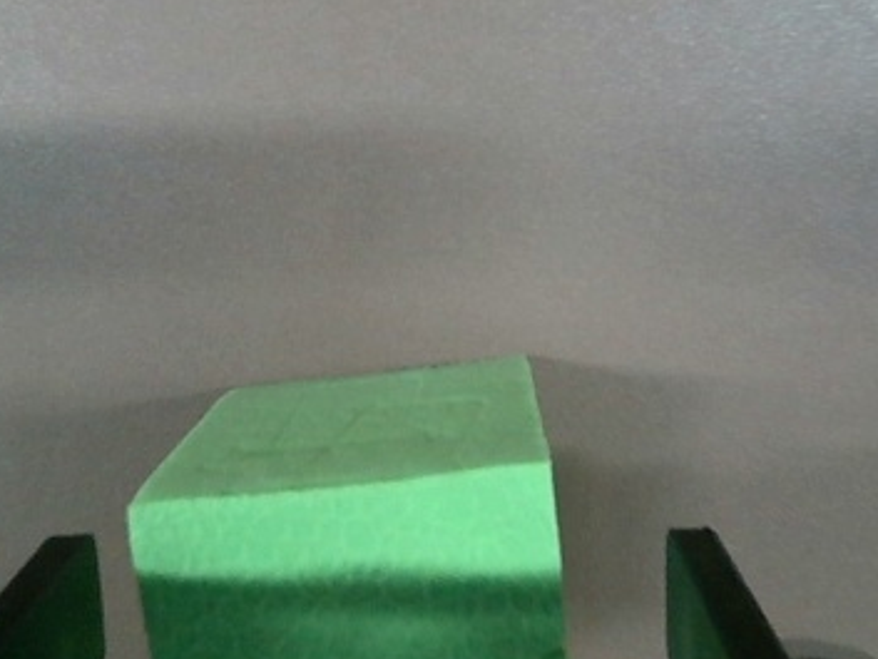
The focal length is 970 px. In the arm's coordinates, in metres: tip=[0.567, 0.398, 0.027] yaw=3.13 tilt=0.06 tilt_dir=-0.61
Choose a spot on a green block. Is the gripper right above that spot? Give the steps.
Green block: pixel (356, 590)
Where the gripper would land: (385, 543)
Gap right in the picture ≈ 0.000 m
Gap up in the picture ≈ 0.009 m, ignoring height (the point only appears below the landing spot because of the viewpoint)
Picture right, in the arm's axes = (cos(yaw), sin(yaw)) = (cos(3.13), sin(3.13)) = (-1.000, 0.012)
Picture up, in the arm's axes = (-sin(yaw), cos(yaw)) = (-0.012, -1.000)
Move = gap right × picture right + gap up × picture up = 0.000 × (-1.000, 0.012) + 0.009 × (-0.012, -1.000) = (0.000, -0.009) m
New position = tip + move = (0.567, 0.398) + (0.000, -0.009) = (0.567, 0.389) m
Distance to move = √(0.000² + (-0.009)²) = 0.009 m
Lined up (within 0.02 m)? 0.009 < 0.02, so yes
